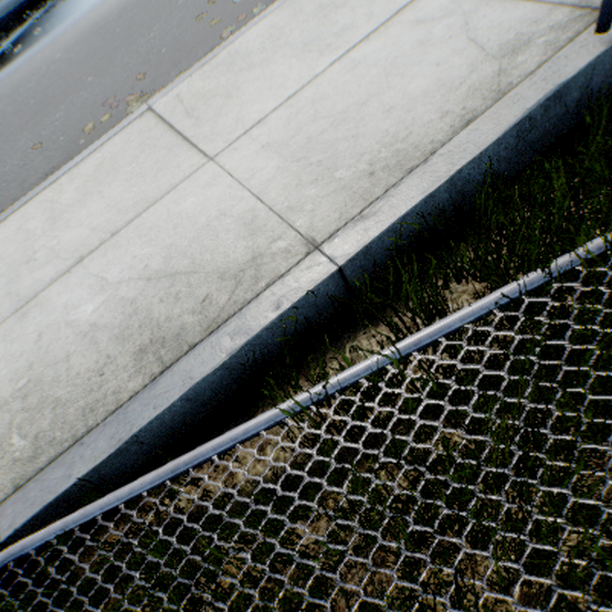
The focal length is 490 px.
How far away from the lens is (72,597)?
1.71m

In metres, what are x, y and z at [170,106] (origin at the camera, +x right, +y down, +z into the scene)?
(-1.06, -1.55, 4.09)

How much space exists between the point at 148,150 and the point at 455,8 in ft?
7.38

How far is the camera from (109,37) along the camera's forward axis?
6779 mm

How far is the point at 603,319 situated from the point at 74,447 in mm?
2224

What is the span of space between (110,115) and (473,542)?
16.8 ft

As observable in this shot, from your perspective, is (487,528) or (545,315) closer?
(487,528)

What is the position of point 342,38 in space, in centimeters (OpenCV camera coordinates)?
(26, -180, 355)

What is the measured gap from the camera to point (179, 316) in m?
2.46

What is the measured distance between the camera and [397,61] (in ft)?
10.1

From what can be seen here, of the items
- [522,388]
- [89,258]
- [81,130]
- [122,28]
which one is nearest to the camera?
[522,388]

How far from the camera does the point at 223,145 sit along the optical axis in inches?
131

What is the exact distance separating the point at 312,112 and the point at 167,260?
127 centimetres

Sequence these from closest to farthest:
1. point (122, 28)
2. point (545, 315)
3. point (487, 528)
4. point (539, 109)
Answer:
point (487, 528) < point (545, 315) < point (539, 109) < point (122, 28)

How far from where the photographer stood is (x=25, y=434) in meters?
2.40

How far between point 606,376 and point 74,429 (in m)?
2.20

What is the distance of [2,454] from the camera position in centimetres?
238

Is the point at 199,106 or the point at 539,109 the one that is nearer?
the point at 539,109

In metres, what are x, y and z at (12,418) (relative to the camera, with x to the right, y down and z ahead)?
(-1.50, 0.59, 2.51)

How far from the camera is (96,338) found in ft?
8.64

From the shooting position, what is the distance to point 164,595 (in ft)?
5.13

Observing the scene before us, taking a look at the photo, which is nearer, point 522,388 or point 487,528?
point 487,528

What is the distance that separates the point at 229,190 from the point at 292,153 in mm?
421
